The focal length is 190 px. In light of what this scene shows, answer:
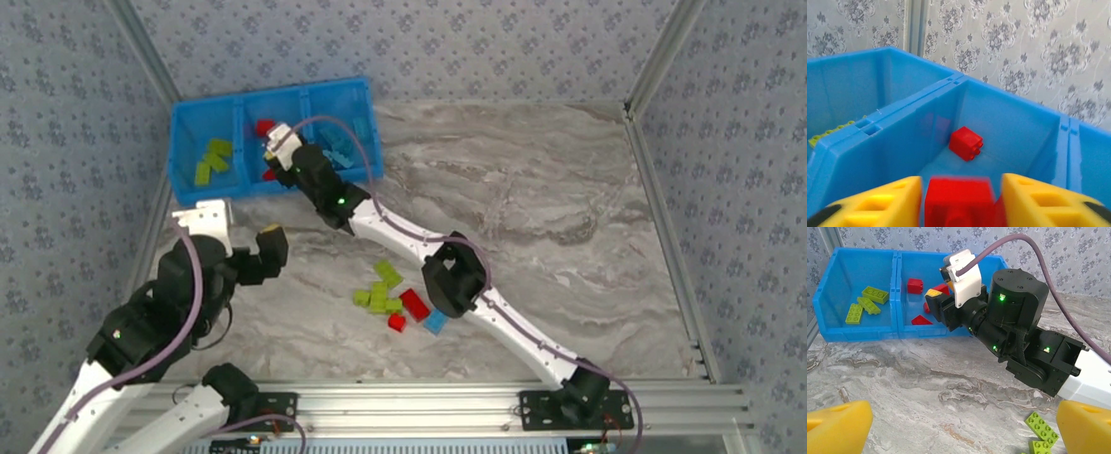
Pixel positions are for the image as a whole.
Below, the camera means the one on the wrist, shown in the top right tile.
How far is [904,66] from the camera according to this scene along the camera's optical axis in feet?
1.02

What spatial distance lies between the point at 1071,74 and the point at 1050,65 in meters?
0.03

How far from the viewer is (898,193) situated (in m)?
0.07

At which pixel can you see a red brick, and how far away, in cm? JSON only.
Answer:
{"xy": [957, 204], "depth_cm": 8.1}

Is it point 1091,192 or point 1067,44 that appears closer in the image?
point 1091,192

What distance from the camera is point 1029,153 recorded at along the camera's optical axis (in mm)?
263

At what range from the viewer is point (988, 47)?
1.136ft

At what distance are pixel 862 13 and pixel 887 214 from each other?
1.266 feet

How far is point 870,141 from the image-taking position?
0.14 metres

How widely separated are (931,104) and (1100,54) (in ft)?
0.78

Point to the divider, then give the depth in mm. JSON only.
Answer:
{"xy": [921, 99], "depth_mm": 196}

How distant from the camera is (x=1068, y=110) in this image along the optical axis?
0.29m

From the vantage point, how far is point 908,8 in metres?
0.40

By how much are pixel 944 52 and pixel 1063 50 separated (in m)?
0.24

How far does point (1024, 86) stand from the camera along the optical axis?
0.33 metres

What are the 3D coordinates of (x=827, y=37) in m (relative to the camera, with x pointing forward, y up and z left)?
(0.311, 0.131, 0.225)

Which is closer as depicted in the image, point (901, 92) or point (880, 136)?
point (880, 136)

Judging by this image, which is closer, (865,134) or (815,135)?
(865,134)

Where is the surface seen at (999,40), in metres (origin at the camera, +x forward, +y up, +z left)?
(0.329, 0.130, -0.072)
